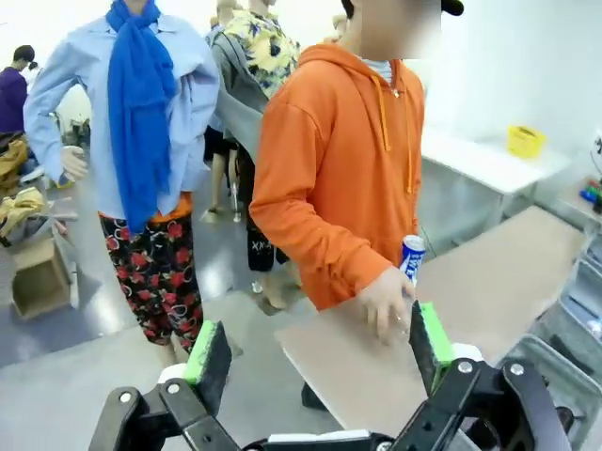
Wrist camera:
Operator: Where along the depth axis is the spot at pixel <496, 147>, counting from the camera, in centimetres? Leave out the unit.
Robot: 211.5
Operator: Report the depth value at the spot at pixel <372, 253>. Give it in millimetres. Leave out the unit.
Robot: 607
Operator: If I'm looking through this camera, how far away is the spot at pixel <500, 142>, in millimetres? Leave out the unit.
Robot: 2264
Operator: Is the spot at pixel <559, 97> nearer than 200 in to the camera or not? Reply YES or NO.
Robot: YES
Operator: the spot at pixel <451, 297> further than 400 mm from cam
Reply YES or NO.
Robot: YES
